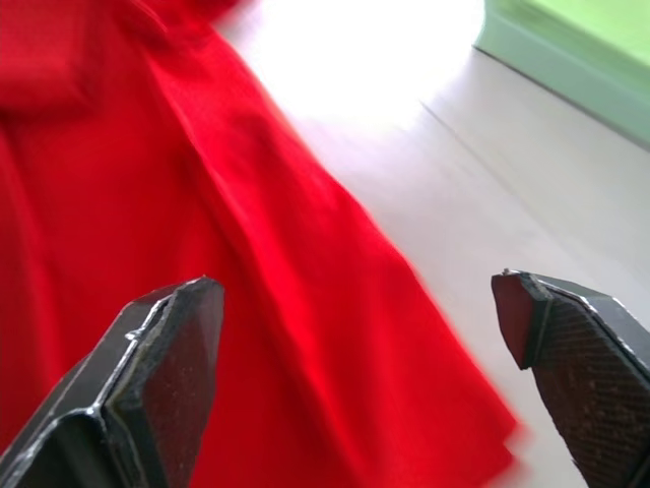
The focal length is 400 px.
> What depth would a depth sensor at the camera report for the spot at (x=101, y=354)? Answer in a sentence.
The estimated depth of the spot at (x=101, y=354) from the camera is 2.5 in.
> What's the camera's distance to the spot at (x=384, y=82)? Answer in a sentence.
The distance from the camera to the spot at (x=384, y=82) is 11.1 in.
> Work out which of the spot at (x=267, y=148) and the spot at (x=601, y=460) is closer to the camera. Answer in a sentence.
Looking at the spot at (x=267, y=148) and the spot at (x=601, y=460), what sits nearer the lens is the spot at (x=601, y=460).
